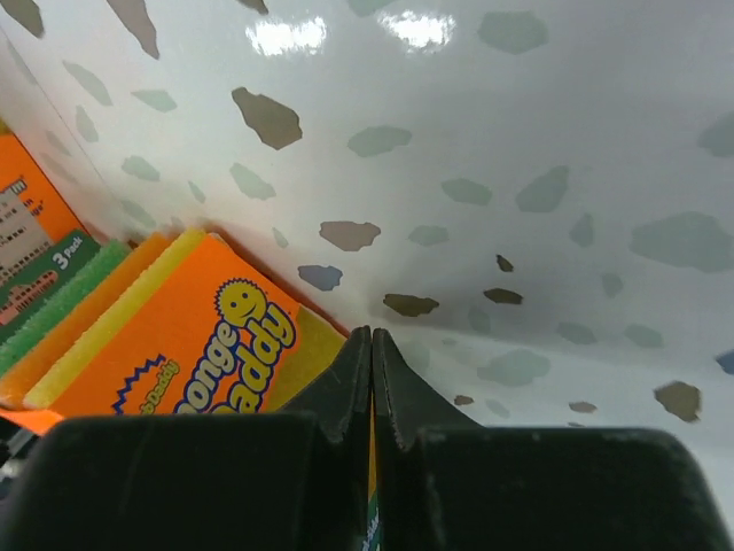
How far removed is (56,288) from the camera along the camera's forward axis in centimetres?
19.1

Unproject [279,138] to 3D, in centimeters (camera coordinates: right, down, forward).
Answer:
(-2.5, -3.7, 11.7)

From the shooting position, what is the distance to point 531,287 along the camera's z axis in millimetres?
119

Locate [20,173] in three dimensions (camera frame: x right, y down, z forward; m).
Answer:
(-0.136, -0.041, 0.170)

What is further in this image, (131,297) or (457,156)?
(131,297)

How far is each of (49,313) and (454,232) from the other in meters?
0.139

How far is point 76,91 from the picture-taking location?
135mm

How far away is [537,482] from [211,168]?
131 millimetres

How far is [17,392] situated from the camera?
0.126 meters

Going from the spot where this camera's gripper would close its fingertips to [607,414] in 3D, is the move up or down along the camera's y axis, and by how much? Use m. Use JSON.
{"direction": "down", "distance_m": 0.025}

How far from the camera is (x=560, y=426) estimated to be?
1.31 inches

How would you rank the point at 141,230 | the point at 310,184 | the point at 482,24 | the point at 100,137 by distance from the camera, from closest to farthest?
the point at 482,24 < the point at 310,184 < the point at 100,137 < the point at 141,230

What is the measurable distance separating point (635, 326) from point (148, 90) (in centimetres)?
14.4

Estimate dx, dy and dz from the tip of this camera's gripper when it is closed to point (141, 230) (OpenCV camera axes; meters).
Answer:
(-0.093, -0.039, 0.031)

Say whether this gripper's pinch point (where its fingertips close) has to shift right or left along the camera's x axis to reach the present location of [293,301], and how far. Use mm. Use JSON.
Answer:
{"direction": "left", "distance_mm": 29}

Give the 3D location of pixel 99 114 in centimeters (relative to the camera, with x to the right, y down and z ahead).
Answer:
(-8.6, -5.2, 13.9)

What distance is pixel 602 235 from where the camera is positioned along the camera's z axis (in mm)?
100

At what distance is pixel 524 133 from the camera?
0.090 metres

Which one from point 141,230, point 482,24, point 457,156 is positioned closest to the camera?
point 482,24

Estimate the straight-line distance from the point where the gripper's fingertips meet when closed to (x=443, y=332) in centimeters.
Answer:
2.4

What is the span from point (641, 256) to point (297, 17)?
0.090 metres

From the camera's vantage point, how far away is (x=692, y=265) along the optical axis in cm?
9.6

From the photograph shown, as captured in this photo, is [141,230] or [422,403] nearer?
[422,403]

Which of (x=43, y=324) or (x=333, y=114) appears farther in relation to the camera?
(x=43, y=324)

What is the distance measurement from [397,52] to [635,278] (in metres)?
0.073

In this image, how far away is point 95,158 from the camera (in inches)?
6.19
